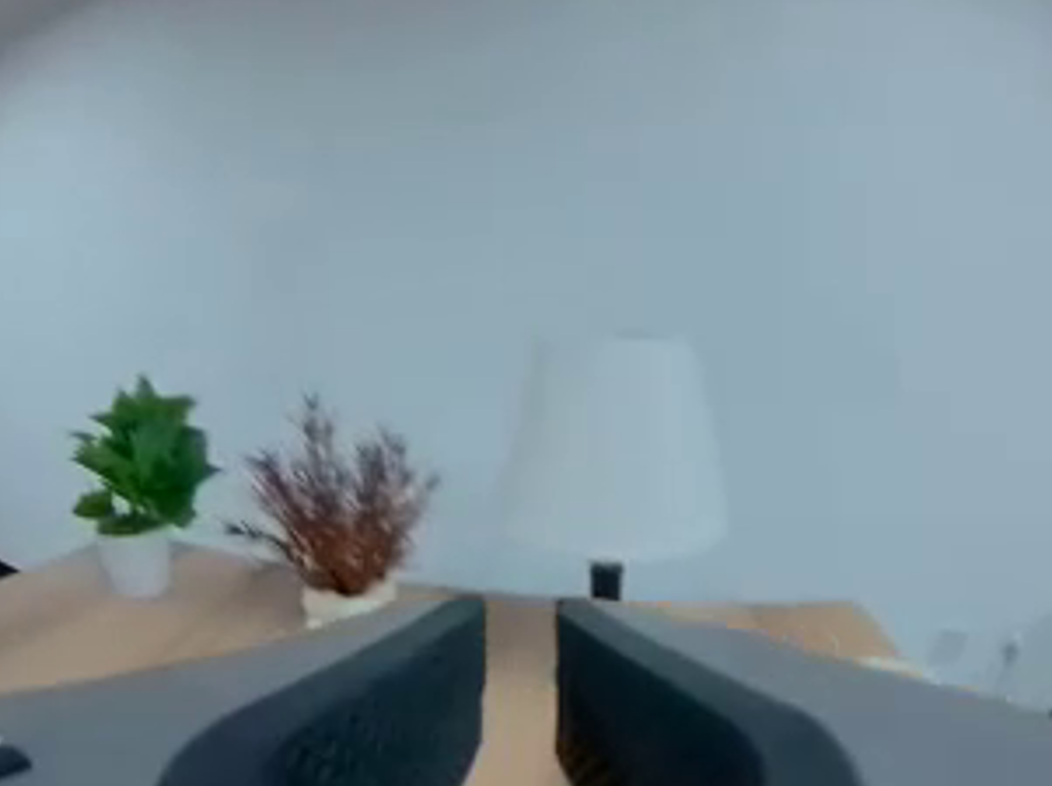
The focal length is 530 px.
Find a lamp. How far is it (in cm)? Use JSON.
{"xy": [613, 448], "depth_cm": 41.2}
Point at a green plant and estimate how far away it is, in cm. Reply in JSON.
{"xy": [141, 462], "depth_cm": 58.7}
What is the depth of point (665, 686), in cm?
7.5
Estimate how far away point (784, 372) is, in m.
0.99
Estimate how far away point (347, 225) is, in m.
1.17
